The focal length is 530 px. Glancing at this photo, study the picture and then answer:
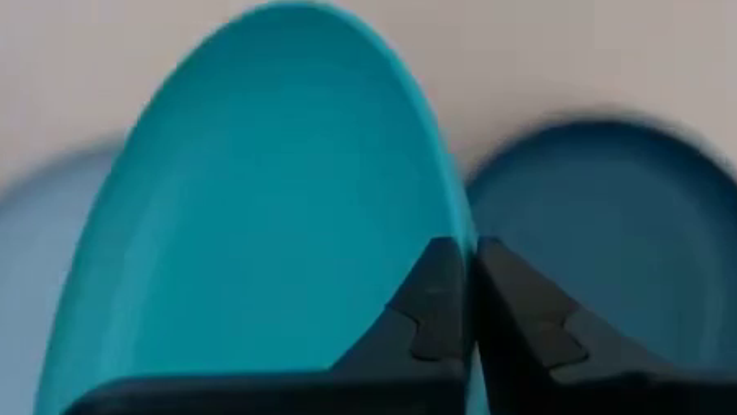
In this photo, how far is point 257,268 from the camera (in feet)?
0.556

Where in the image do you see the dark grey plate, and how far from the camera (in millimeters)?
(641, 252), 290 millimeters

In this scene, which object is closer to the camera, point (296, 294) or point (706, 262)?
point (296, 294)

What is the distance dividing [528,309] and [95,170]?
285 millimetres

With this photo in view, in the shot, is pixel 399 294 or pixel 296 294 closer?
pixel 399 294

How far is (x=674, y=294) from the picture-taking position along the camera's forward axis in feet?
0.940

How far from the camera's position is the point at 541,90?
0.312 meters

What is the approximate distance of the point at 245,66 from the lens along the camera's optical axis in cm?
17.9

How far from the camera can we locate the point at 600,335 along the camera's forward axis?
0.066m

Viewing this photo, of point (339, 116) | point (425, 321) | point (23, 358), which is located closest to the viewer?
point (425, 321)

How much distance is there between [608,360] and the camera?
60 mm

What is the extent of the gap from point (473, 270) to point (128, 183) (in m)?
0.159

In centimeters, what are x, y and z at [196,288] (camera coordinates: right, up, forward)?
(-5.8, -2.7, 18.6)

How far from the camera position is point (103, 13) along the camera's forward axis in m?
0.315

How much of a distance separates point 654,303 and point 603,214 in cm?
5.6

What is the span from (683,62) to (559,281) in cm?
16.3

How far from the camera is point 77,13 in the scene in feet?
1.032

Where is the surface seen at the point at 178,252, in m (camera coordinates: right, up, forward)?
(-0.067, -0.016, 0.194)
